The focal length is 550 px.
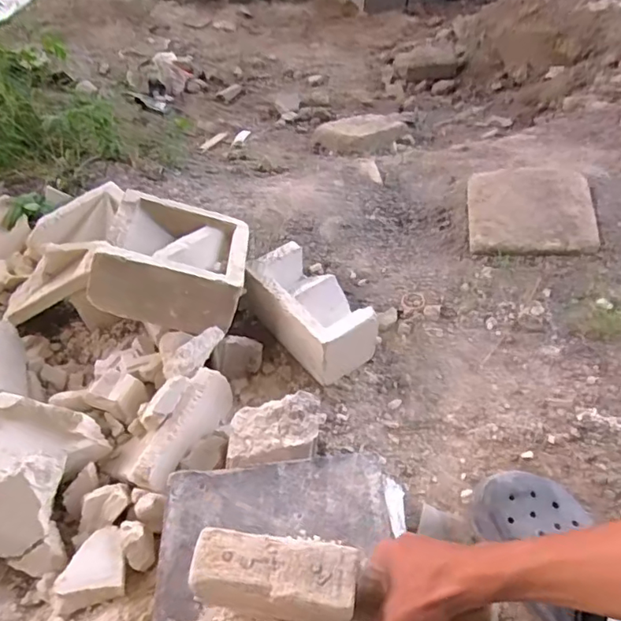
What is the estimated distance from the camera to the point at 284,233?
987 mm

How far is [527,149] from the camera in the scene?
1.15 metres

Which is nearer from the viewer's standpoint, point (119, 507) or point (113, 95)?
point (119, 507)

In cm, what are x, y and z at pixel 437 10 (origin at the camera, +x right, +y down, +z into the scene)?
(48.9, -115.2, 210.9)

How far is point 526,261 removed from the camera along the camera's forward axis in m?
0.89

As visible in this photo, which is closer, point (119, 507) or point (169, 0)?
point (119, 507)

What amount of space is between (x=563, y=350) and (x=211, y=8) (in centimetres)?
197.2

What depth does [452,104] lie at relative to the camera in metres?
1.67

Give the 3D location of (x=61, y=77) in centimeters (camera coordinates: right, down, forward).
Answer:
(-75.8, -71.0, 167.5)

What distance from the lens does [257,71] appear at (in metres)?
1.91

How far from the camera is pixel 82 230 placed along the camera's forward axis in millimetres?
948

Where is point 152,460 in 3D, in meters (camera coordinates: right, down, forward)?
(-0.186, 0.177, 0.647)

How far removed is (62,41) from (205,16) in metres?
0.54

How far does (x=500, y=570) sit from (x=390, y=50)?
74.66 inches

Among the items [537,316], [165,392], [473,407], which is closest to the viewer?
[165,392]

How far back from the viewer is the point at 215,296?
757 mm

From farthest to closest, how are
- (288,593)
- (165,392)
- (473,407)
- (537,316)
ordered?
1. (537,316)
2. (473,407)
3. (165,392)
4. (288,593)

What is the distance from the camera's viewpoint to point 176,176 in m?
1.15

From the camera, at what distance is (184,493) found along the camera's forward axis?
2.007 feet

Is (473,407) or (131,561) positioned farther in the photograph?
(473,407)

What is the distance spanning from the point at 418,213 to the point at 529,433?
1.573ft

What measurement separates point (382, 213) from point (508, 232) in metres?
0.24

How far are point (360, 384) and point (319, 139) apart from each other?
0.89m
